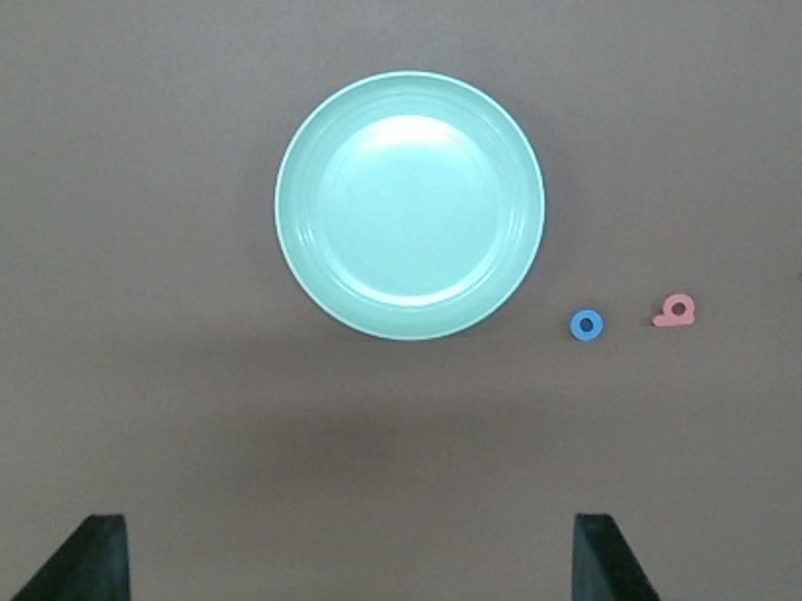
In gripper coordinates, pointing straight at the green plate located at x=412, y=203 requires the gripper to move up.
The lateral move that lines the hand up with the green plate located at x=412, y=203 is 1.9 centimeters right.
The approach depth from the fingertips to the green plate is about 41.6 centimeters.
